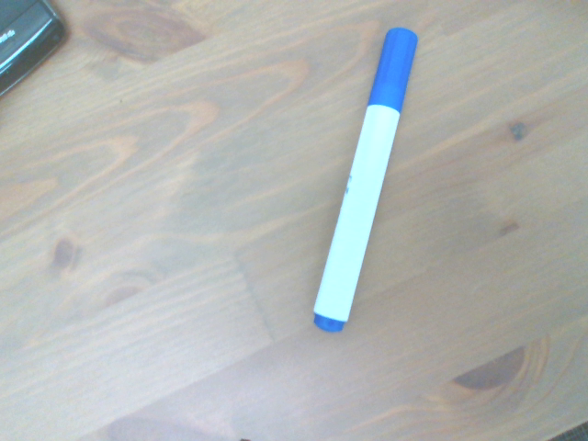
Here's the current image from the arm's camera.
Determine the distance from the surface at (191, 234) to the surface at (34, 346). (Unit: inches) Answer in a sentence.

In the real scene, the surface at (191, 234) and the surface at (34, 346) are separated by 3.3 inches, point to point.

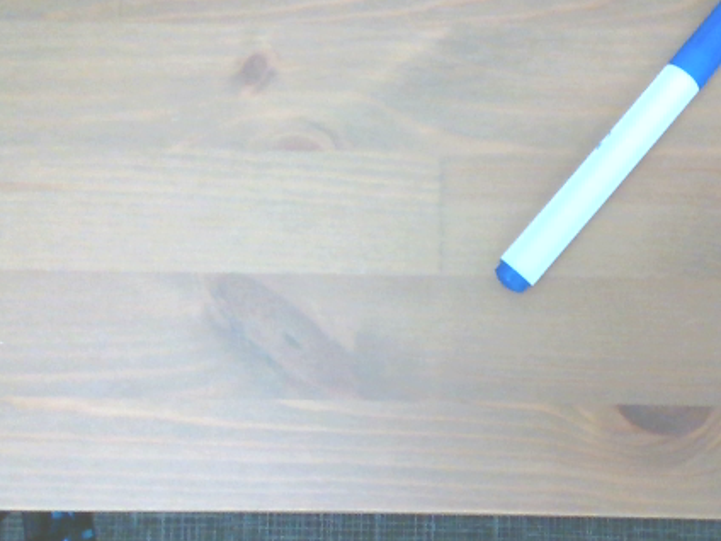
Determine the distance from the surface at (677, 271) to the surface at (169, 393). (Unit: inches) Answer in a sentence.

In the real scene, the surface at (677, 271) and the surface at (169, 393) are separated by 7.4 inches, point to point.

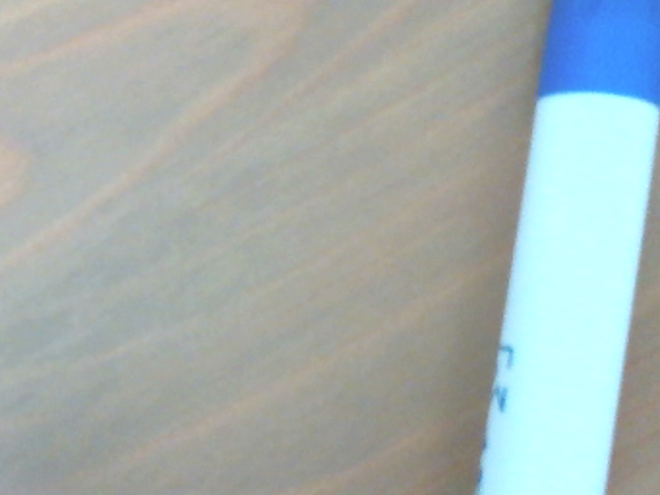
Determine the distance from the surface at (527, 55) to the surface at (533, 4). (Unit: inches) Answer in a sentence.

In the real scene, the surface at (527, 55) and the surface at (533, 4) are separated by 0.3 inches, point to point.

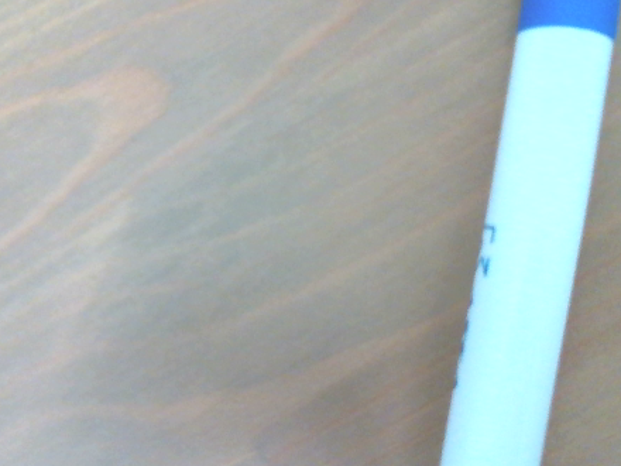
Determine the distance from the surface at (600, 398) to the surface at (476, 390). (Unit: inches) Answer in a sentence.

In the real scene, the surface at (600, 398) and the surface at (476, 390) are separated by 1.1 inches, point to point.

